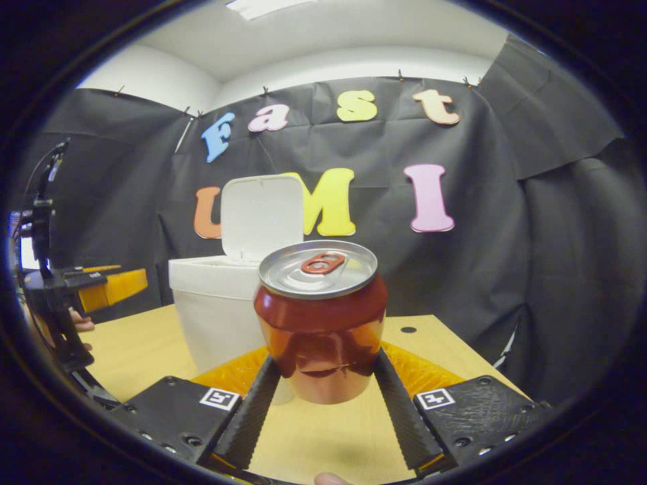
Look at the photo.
Which is further into the scene, the spot at pixel x=318, y=374 or the spot at pixel x=178, y=254?
the spot at pixel x=178, y=254
Compare the depth of the spot at pixel x=160, y=168 and the spot at pixel x=294, y=329; which is closer to the camera?
the spot at pixel x=294, y=329
Depth to the spot at pixel x=495, y=271, please.
0.634 m
Distance of the spot at pixel x=273, y=358 from the lens?
0.101 m
How much distance lies between the spot at pixel x=162, y=282 and the spot at pixel x=160, y=168, point to point?
0.824 m
The spot at pixel x=162, y=282 is how far from the camera?
1.027 m
What is the Euclidean distance between the spot at pixel x=318, y=374 and the spot at pixel x=495, y=271?
0.873 m
